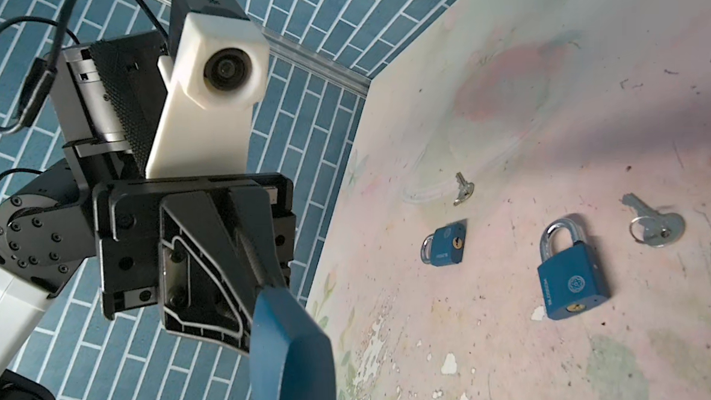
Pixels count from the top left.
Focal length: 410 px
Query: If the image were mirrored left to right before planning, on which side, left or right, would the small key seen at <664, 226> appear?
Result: left
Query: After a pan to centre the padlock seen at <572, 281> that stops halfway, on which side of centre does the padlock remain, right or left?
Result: right
